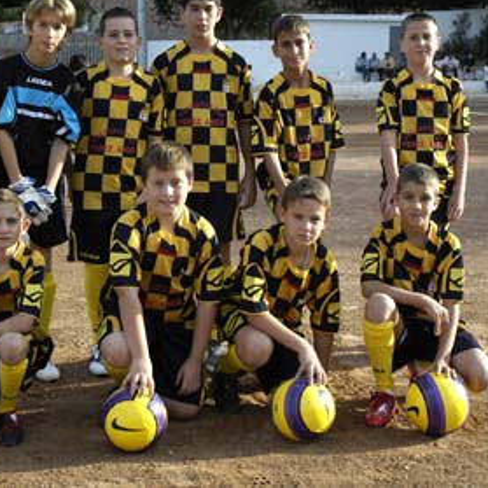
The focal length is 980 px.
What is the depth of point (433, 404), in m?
4.47
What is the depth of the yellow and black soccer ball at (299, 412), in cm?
441.0
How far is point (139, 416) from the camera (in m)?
4.33
